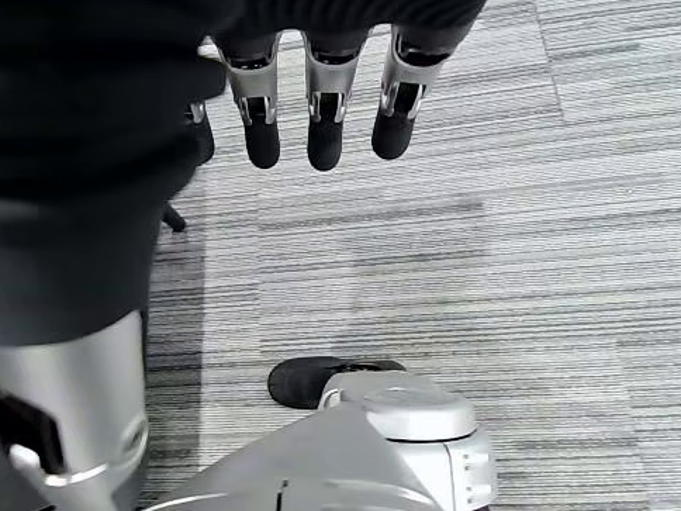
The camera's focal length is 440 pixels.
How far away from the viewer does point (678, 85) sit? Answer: around 68.0 cm
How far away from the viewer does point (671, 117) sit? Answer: around 66.8 cm
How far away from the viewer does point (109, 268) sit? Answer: around 6.2 cm
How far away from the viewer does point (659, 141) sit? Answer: around 65.9 cm
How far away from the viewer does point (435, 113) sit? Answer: around 68.9 cm
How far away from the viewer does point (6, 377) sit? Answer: around 6.2 cm
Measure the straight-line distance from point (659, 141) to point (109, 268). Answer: around 76.9 cm
